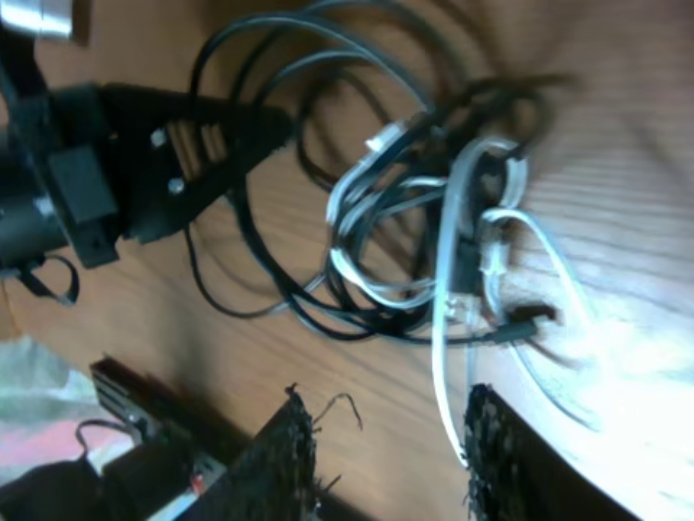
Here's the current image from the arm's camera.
Where along the depth axis is the spot at pixel [13, 256], counting from the camera, in centimeters?
20.4 centimeters
Which object has the greater depth, the spot at pixel [71, 468] or the spot at pixel [609, 418]?
the spot at pixel [71, 468]
At what distance from the camera does the spot at pixel [193, 314] appear, in centimeters?
42.4 centimeters
Is the spot at pixel [589, 365] located more distant from the camera compared to the spot at pixel [28, 349]?
no
Checking: how far is the spot at pixel [369, 116] from my camera right now, in centimeters?
24.1 centimeters
